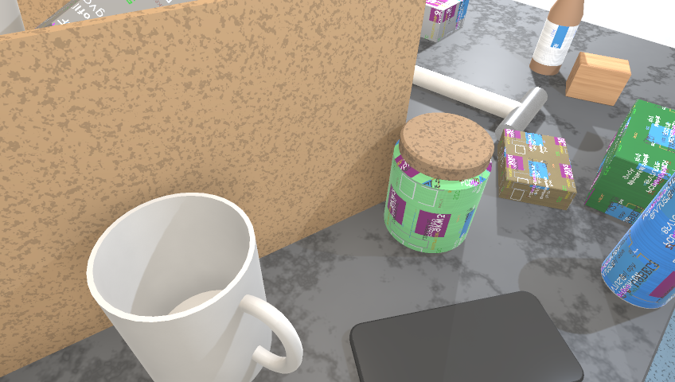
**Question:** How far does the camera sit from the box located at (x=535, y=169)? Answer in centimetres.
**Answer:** about 42.5 centimetres

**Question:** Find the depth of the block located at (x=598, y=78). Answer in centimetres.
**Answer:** about 55.0 centimetres

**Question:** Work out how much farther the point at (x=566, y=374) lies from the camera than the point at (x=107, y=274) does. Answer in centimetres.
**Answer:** about 5.1 centimetres

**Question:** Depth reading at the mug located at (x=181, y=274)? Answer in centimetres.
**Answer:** about 31.3 centimetres

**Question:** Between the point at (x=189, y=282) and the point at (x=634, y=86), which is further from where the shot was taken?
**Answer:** the point at (x=634, y=86)

